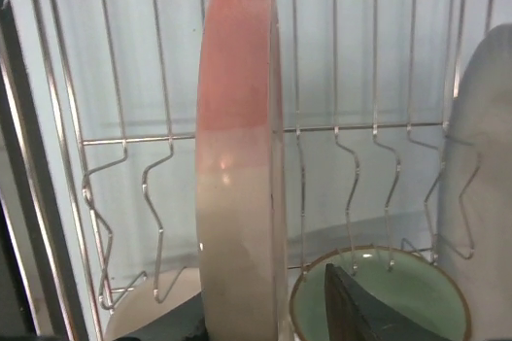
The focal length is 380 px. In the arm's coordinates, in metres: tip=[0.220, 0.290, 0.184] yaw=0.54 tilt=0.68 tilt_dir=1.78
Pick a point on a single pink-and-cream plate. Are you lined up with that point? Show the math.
Single pink-and-cream plate: at (239, 185)
Going straight down, the gripper lands at: (233, 197)
Gap right in the picture ≈ -0.024 m
Gap up in the picture ≈ 0.041 m
Picture right, in the arm's axes = (cos(yaw), sin(yaw)) = (cos(0.54), sin(0.54)) = (0.858, 0.514)
Picture up, in the arm's axes = (-sin(yaw), cos(yaw)) = (-0.514, 0.858)
Move = gap right · picture right + gap up · picture up = -0.024 · (0.858, 0.514) + 0.041 · (-0.514, 0.858) = (-0.042, 0.023) m
Goal = tip + move = (0.220, 0.290) + (-0.042, 0.023) = (0.178, 0.313) m
Distance to move = √((-0.042)² + 0.023²) = 0.048 m
Lined up (within 0.02 m)? 0.048 ≥ 0.02, so no
